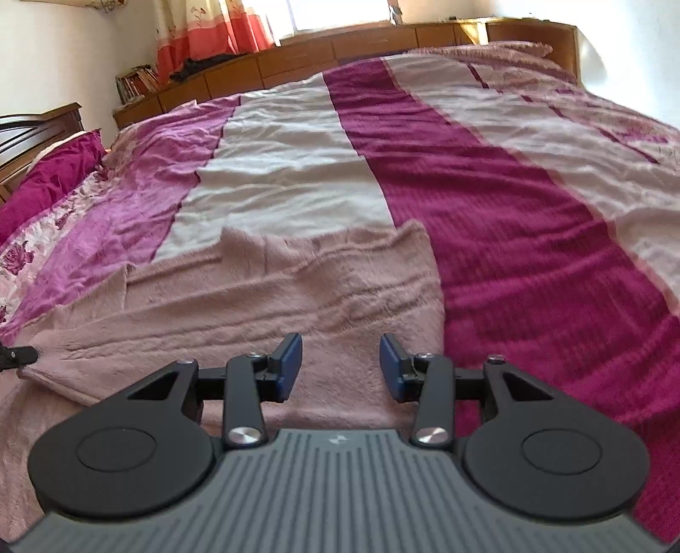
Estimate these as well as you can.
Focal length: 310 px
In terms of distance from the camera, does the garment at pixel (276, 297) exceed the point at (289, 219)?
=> No.
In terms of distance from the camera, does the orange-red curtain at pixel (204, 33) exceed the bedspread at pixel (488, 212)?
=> Yes.
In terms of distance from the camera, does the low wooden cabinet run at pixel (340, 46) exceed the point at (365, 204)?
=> Yes.
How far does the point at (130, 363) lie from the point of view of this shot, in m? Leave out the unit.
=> 0.195
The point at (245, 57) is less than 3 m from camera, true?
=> Yes.
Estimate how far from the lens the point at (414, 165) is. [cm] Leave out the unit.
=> 35.0
